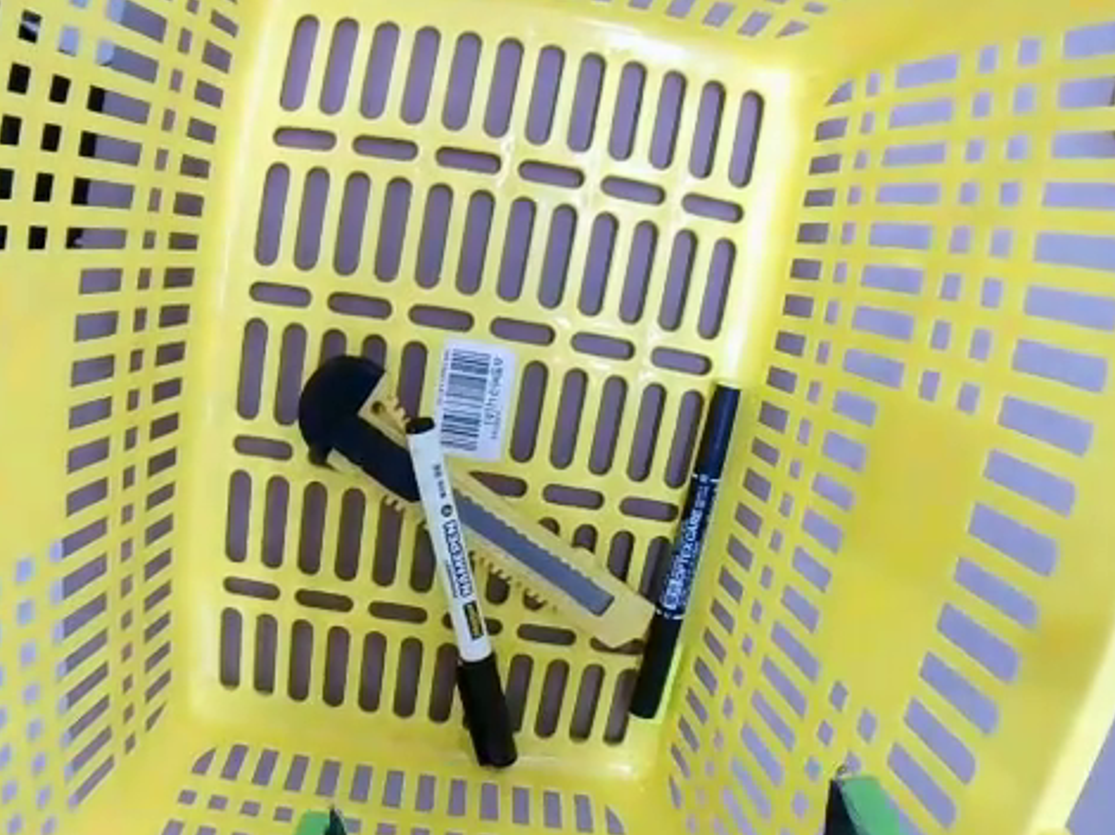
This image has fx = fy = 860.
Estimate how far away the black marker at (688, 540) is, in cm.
32.4
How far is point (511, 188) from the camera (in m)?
0.265
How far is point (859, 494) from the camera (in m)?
0.215
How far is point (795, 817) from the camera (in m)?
0.226
